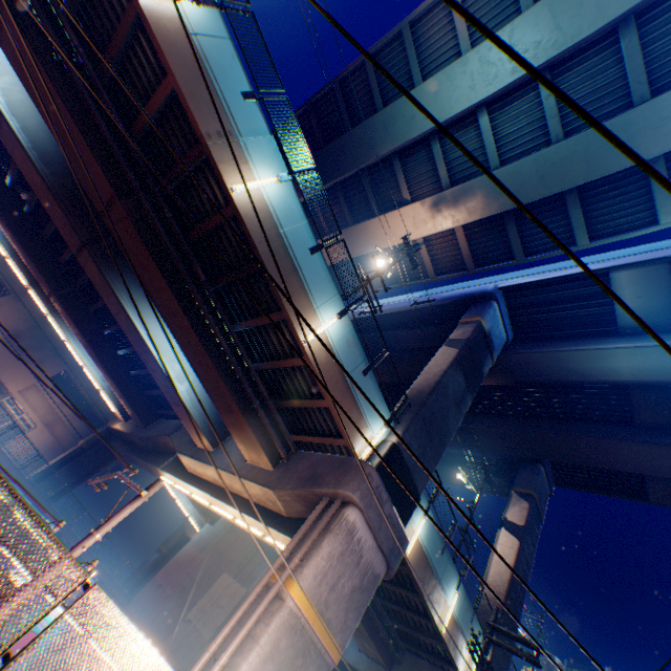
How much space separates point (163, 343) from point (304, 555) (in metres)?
11.6

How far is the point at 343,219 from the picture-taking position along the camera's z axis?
26031mm

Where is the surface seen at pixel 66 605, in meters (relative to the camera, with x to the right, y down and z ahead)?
(-9.41, 9.44, 11.73)

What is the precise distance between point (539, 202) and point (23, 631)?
76.0 feet

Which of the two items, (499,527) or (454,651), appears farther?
(499,527)

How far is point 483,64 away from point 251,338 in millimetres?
16498

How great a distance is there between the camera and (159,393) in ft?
78.8

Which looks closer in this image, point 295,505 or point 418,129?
point 295,505

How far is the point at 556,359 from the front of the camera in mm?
21203

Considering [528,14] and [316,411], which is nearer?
[316,411]

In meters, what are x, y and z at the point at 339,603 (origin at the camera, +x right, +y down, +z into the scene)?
(0.11, 8.13, 10.18)

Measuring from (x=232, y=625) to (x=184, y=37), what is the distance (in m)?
15.8

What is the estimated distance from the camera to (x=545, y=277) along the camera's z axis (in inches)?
822

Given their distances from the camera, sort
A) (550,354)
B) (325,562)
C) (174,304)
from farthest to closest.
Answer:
(550,354), (174,304), (325,562)

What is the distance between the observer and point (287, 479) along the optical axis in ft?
42.0

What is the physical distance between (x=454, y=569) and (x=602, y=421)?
14975 millimetres

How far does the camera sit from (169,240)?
11375 mm

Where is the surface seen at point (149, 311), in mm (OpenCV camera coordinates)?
(-8901, -1128, 16047)

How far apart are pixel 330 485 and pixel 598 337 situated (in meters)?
19.1

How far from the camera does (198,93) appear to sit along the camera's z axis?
9281 mm

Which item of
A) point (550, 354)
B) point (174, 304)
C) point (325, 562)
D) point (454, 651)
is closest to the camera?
point (325, 562)

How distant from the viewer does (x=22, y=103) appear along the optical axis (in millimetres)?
13445

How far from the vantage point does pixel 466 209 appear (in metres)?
19.0
